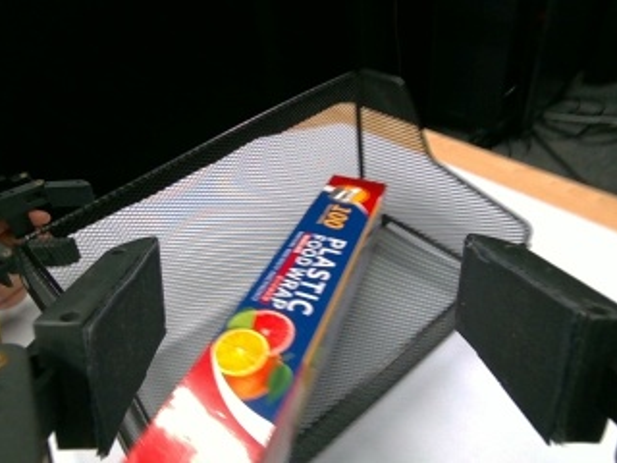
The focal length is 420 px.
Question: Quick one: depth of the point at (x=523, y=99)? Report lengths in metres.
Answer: 1.541 metres

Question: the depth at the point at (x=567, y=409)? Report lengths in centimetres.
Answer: 7.3 centimetres

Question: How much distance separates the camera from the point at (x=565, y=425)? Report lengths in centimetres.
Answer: 7.3 centimetres

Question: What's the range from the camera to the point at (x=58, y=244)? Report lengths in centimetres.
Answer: 30.0 centimetres

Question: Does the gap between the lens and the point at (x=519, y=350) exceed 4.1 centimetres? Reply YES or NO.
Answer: YES

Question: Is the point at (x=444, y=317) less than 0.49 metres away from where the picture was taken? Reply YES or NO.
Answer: YES

